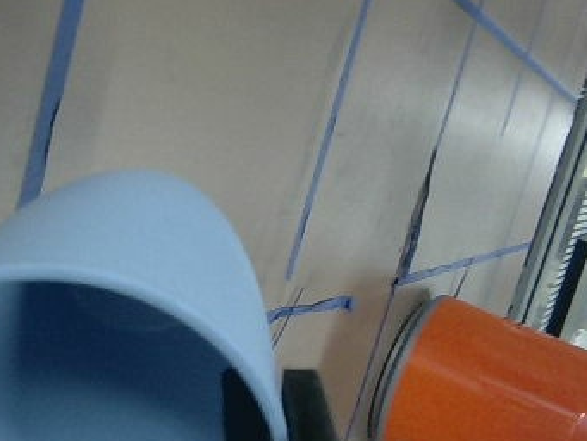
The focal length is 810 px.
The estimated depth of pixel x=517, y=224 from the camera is 117.2cm.
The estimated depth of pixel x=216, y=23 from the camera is 34.2cm.
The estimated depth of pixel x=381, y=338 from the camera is 74.1cm.
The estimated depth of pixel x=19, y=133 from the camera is 26.1cm.
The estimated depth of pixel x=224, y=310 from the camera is 14.4cm.
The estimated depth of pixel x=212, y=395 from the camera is 20.7cm.
